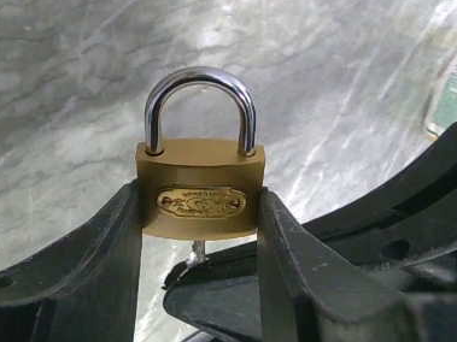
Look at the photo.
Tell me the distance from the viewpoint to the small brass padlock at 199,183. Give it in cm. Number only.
13.5

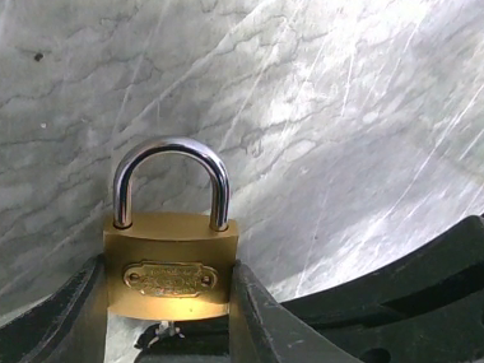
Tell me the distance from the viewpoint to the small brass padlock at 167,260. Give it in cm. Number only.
13.7

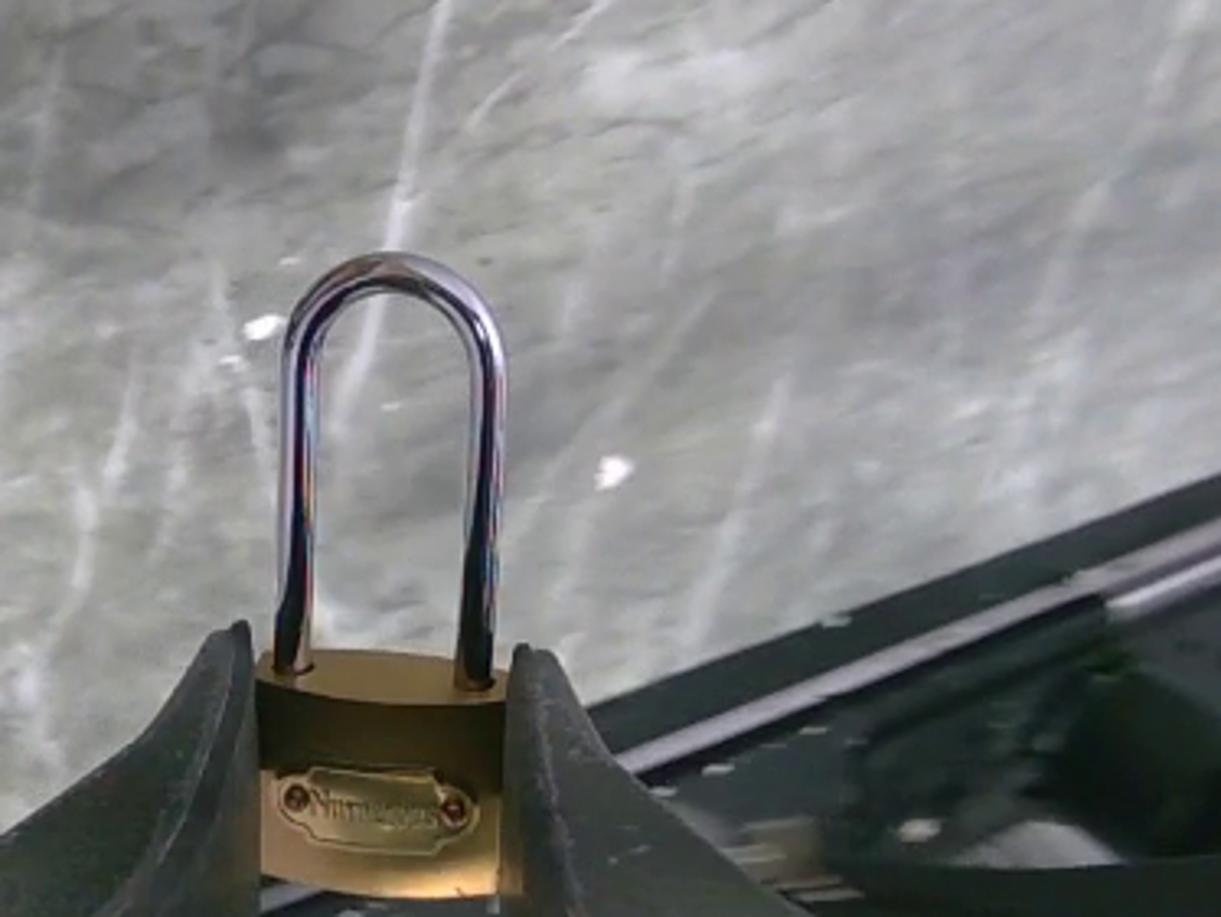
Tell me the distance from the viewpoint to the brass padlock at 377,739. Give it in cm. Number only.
14.7

